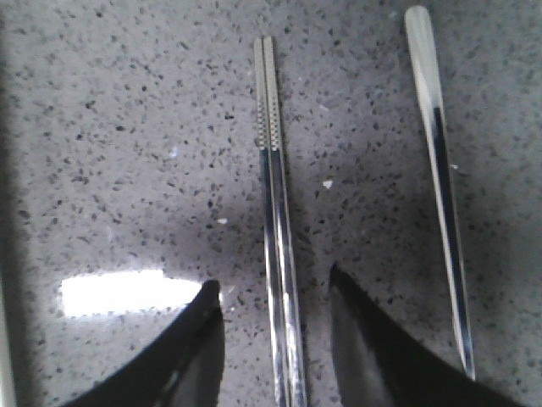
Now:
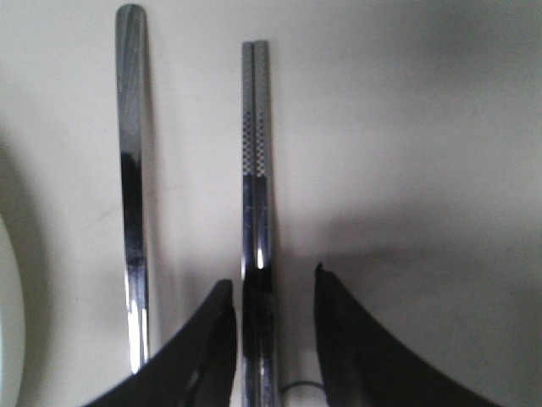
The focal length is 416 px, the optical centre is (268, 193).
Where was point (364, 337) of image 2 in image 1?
on the gripper
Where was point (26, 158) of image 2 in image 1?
out of view
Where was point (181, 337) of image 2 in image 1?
on the gripper
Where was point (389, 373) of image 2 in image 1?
on the gripper
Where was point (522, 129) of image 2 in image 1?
out of view
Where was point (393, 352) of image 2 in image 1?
on the gripper
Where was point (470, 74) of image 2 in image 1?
out of view
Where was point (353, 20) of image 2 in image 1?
out of view
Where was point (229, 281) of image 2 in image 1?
on the gripper
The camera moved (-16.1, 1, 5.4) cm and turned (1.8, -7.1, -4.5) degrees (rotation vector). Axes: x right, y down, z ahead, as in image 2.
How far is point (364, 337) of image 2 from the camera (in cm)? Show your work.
Match in image 1: it moves with the camera, so can't triangulate
Estimated depth ≈ 8.1 cm
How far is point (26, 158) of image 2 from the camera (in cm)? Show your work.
Match in image 1: out of view, so can't triangulate
Estimated depth ≈ 14.3 cm
